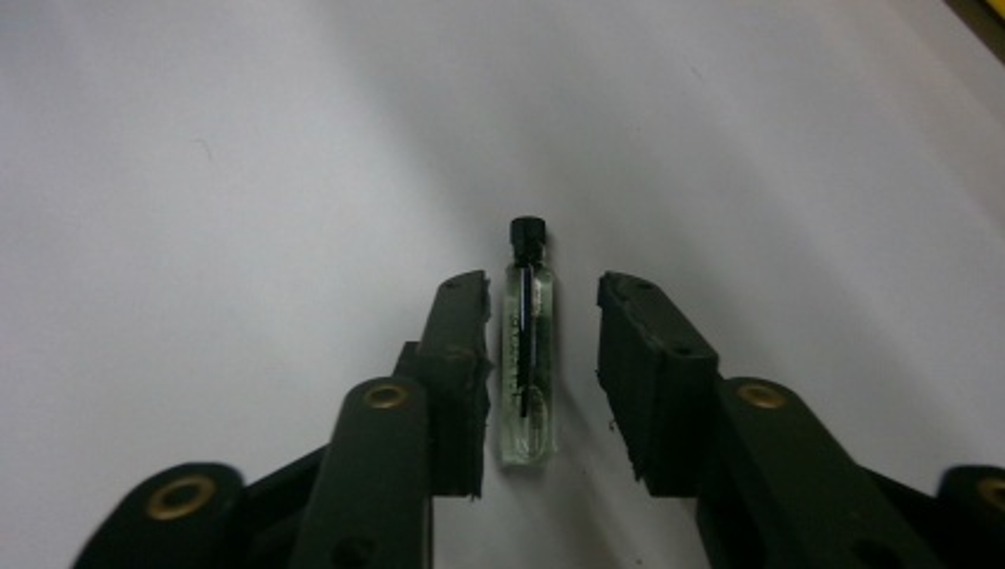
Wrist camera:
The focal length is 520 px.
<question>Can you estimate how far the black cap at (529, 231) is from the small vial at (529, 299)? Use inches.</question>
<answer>Approximately 0.6 in</answer>
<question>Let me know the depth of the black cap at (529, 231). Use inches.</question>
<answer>Approximately 4.5 in</answer>
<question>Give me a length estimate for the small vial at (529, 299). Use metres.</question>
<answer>Approximately 0.052 m</answer>
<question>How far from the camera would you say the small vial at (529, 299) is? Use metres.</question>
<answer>Approximately 0.111 m</answer>
